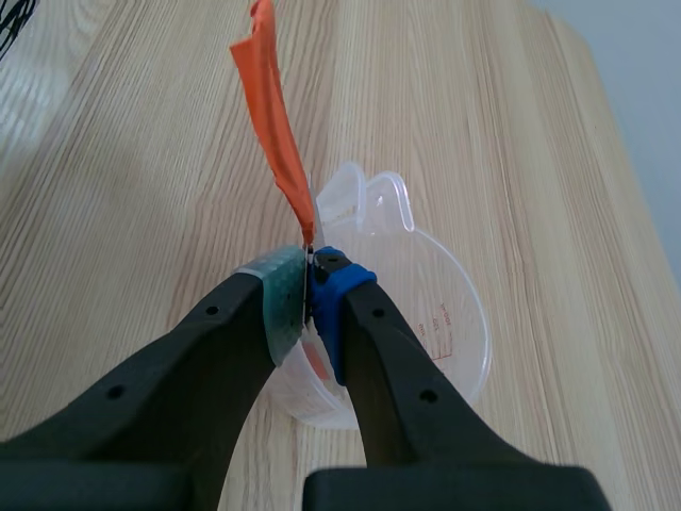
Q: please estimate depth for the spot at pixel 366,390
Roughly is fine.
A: Approx. 0.08 m
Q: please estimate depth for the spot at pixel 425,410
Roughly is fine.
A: Approx. 0.06 m
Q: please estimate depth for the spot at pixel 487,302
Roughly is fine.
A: Approx. 0.32 m
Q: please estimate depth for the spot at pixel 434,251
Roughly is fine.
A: Approx. 0.19 m
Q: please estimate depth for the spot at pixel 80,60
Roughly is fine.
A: Approx. 0.26 m
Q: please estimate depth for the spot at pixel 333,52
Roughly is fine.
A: Approx. 0.37 m
